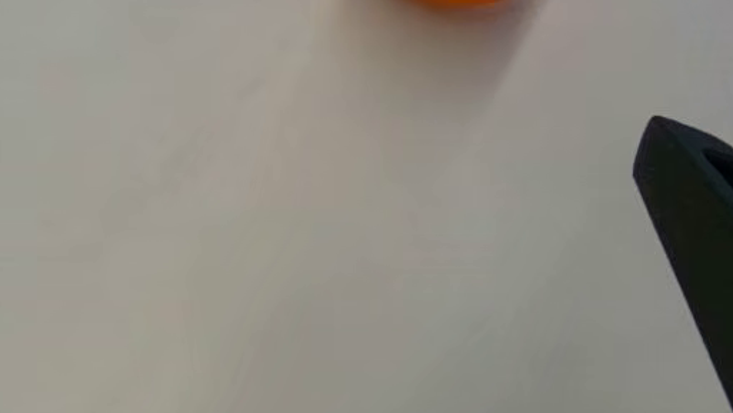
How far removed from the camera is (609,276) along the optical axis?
0.35 m

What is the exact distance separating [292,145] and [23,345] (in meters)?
0.12

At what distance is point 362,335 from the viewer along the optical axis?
1.064 feet

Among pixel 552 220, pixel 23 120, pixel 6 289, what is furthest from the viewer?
pixel 552 220

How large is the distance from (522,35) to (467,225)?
8.6cm

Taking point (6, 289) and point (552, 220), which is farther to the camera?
point (552, 220)

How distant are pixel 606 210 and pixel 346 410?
124 mm

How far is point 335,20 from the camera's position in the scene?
0.37 meters

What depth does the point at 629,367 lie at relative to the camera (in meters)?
0.34

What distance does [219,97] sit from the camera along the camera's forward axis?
34.7 centimetres

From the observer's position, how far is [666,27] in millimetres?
392

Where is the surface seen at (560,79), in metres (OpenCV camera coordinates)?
(0.074, -0.050, 0.375)

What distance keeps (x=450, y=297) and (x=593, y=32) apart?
130 millimetres

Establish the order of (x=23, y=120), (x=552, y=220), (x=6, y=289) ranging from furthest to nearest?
1. (x=552, y=220)
2. (x=23, y=120)
3. (x=6, y=289)

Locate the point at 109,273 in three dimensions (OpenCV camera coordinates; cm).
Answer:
(-9.1, 2.4, 31.6)

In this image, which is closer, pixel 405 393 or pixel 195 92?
pixel 405 393

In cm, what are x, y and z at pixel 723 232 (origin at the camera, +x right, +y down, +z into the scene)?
(3.9, 0.3, 11.0)

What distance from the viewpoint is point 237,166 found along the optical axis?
33.9cm

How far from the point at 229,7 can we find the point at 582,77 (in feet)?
0.47

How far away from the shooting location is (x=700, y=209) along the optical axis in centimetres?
11.6

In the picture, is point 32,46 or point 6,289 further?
point 32,46

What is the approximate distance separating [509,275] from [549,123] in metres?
0.07

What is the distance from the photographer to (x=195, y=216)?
1.080ft
